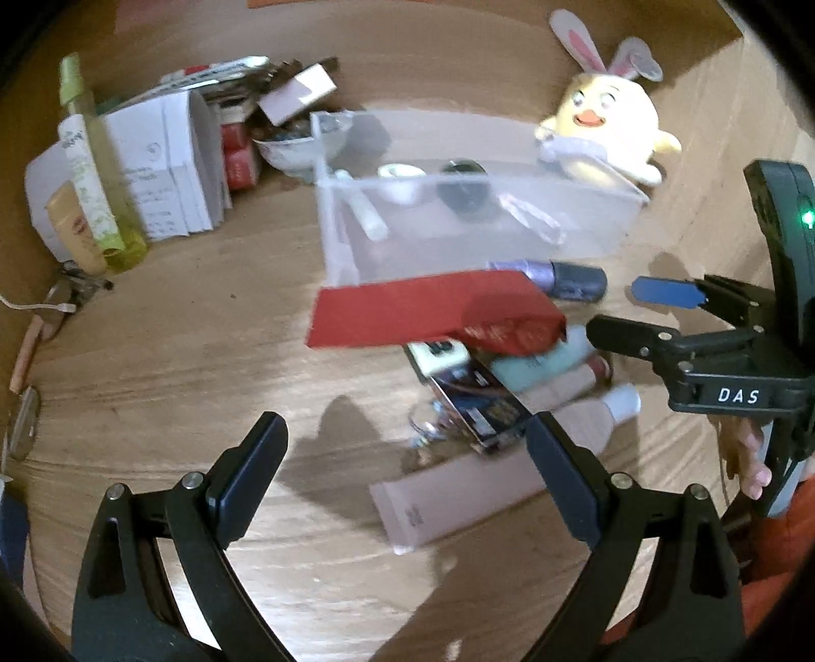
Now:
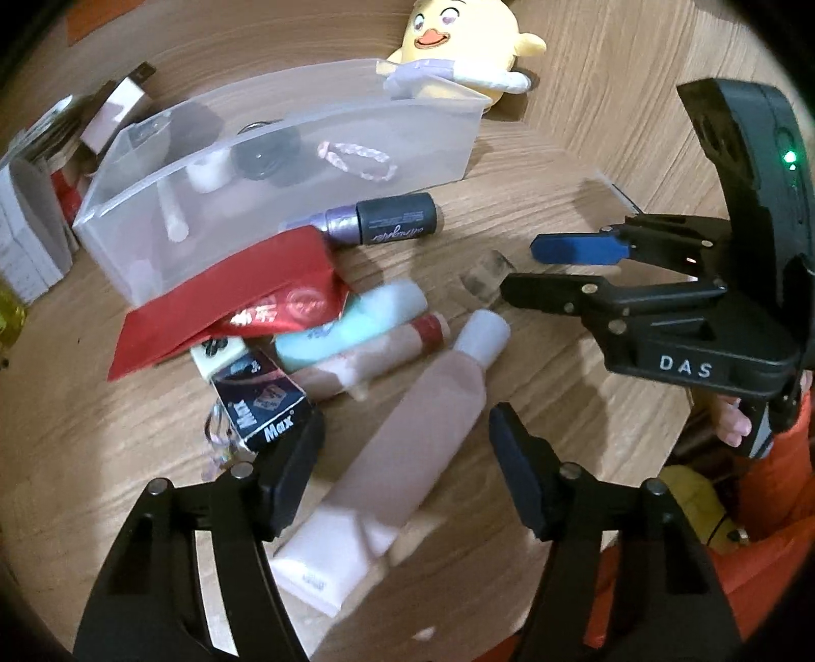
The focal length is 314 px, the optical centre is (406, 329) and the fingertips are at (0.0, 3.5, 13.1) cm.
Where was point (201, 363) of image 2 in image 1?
[423, 360]
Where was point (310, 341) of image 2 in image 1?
[527, 368]
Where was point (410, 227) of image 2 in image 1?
[586, 293]
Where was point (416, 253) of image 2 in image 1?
[582, 313]
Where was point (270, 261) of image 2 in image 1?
[501, 292]
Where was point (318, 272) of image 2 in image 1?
[548, 314]
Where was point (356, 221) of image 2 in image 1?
[552, 277]
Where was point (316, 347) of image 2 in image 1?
[528, 374]
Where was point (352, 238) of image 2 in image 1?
[546, 289]
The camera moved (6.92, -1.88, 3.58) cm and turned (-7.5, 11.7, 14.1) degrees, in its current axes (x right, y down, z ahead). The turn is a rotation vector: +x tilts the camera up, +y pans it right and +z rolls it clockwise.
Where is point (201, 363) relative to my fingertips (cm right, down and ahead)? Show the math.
Match in image 1: (423, 360)
Lens distortion: too large to triangulate
Estimated depth ≈ 11.6 cm
Right of the camera ≈ -9.0 cm
Down from the camera ≈ 1.5 cm
From the fingertips = (right, down, depth) - fingertips = (-9.0, 1.5, 11.6) - (0.0, 3.5, 13.1) = (-9.0, -2.0, -1.5) cm
Would the fingertips close on that exact spot? no
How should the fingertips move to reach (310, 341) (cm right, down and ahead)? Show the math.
Match in image 1: (527, 368)
Lens distortion: small
Corrected for the turn = (527, 368) rotated by (7.5, -11.7, -14.1) degrees = (459, 305)
Shift in x = 459 - 310 = 149 px
Pixels from centre = 459 - 406 = 53 px
Depth = (focal length × move right - pixels from centre × move ahead) / shift = (314 × 6.92 - 53 × 3.58) / 149 = (2172.88 - 189.74) / 149 = 1983.14 / 149 = 13.3 cm
Right of the camera ≈ -4.2 cm
Down from the camera ≈ 0.6 cm
From the fingertips = (right, down, depth) - fingertips = (-4.2, 0.6, 13.3) - (0.0, 3.5, 13.1) = (-4.2, -2.9, 0.2) cm
Would the fingertips close on that exact spot? no
